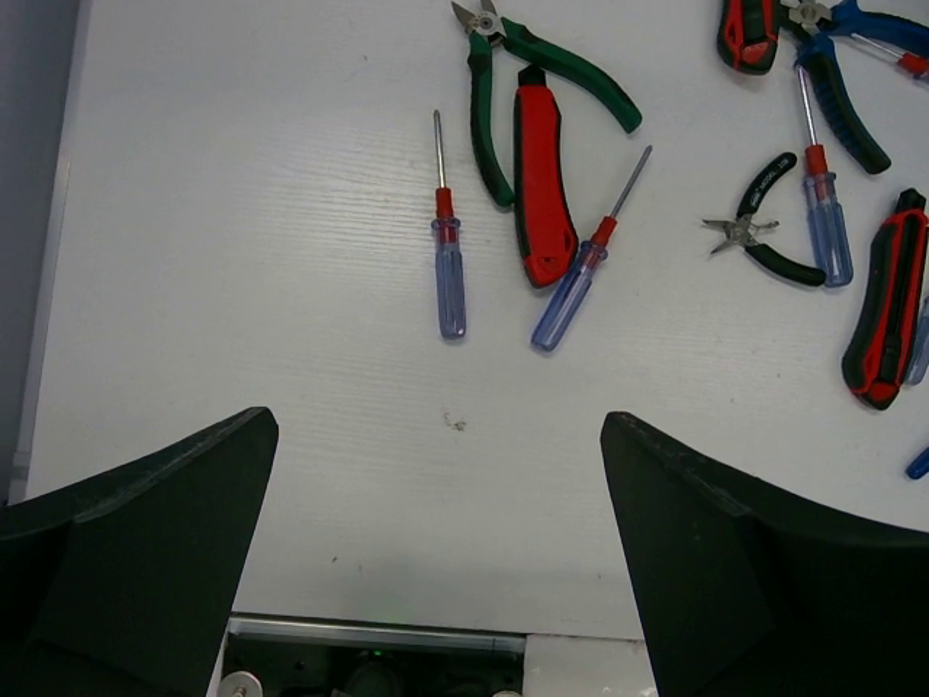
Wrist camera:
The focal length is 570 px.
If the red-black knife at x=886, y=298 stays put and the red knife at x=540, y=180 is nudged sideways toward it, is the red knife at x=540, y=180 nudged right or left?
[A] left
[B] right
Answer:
[B]
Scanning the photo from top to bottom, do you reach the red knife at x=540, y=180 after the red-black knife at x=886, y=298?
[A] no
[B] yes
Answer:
[A]
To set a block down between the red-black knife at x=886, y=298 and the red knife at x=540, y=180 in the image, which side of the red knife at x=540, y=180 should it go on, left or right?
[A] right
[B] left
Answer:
[A]
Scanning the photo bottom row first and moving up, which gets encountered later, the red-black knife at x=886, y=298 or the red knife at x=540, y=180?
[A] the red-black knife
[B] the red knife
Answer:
[B]
